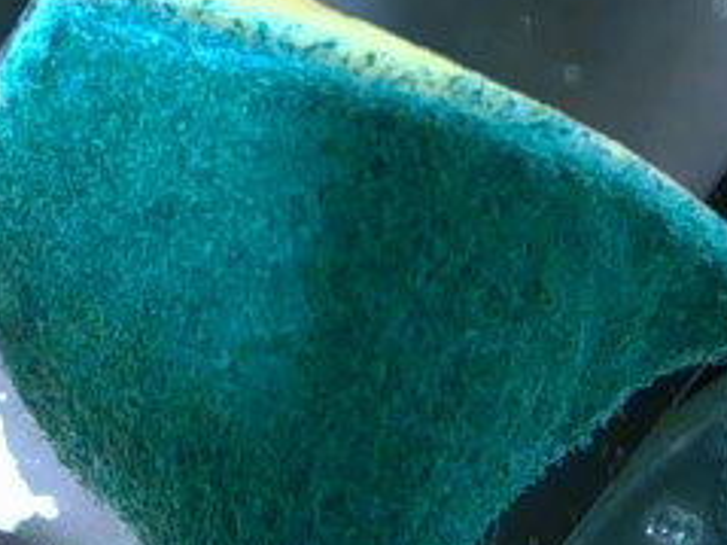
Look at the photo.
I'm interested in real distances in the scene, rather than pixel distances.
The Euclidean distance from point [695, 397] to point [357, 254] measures 229 mm.
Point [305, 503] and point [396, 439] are 7 mm apart.
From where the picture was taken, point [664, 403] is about 264 mm away.
